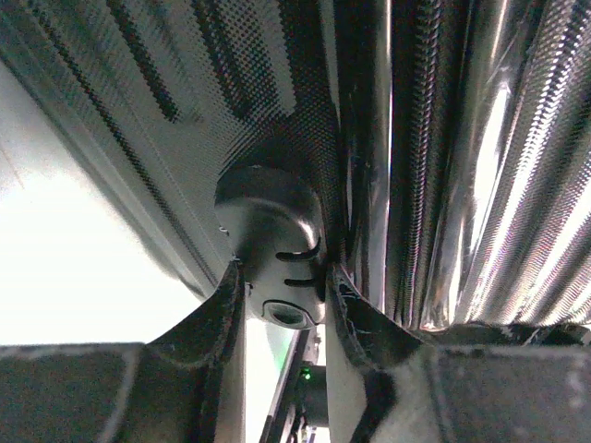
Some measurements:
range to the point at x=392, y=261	140 millimetres
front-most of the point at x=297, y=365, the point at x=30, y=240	the point at x=30, y=240
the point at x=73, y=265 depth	146 millimetres
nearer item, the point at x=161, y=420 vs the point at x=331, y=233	the point at x=161, y=420
